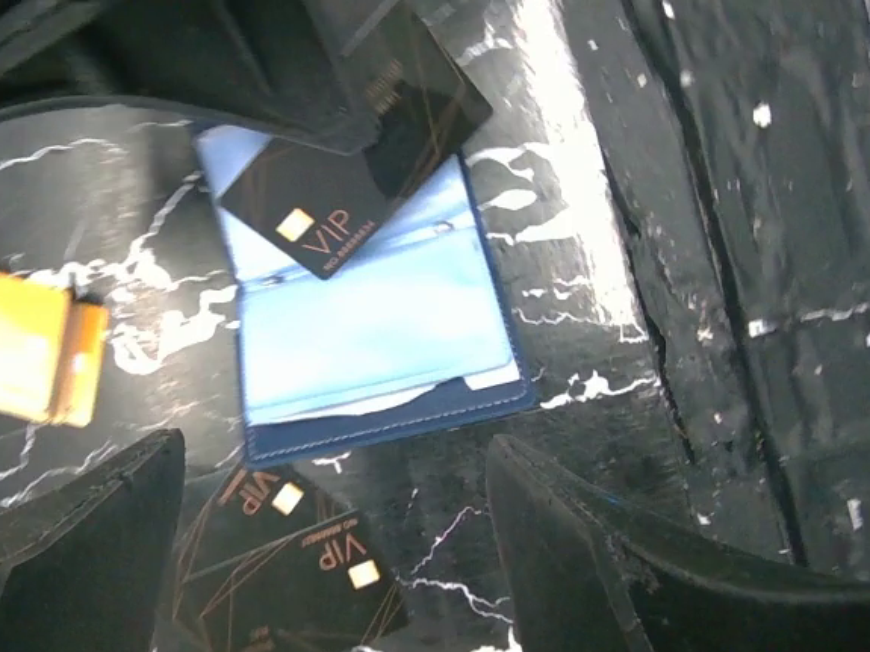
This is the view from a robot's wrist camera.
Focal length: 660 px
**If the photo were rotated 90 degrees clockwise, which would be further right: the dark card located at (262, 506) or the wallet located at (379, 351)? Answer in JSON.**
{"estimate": "the wallet"}

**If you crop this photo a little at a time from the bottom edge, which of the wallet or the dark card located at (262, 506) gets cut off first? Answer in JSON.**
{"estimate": "the dark card"}

